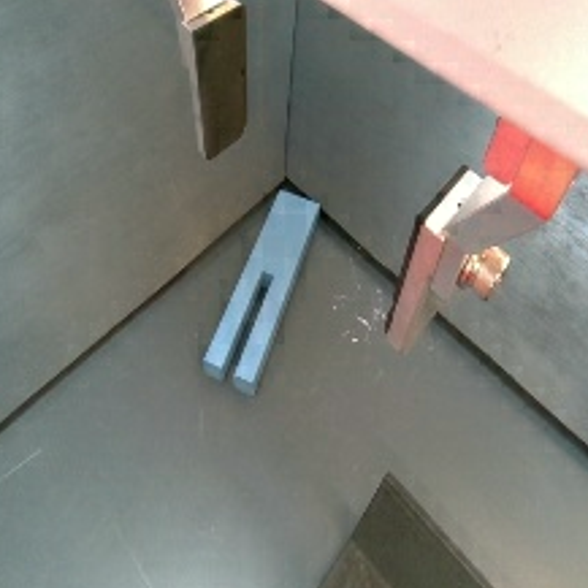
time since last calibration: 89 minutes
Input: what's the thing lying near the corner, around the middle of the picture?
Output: a blue bar with a slot in one end
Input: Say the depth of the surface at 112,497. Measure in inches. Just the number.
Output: 10.7
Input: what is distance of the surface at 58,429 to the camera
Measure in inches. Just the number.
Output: 11.5
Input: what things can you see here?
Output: a blue slotted bar, gripper fingers, grey walls and floor
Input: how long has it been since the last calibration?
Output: it's been 89 minutes since the last calibration.
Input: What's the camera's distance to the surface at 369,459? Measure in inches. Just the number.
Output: 11.5
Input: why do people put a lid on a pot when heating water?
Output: it keeps the heat in so the water boils faster.
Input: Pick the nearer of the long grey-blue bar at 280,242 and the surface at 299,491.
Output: surface at 299,491
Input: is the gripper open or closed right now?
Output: it's open, with its two fingers well apart.
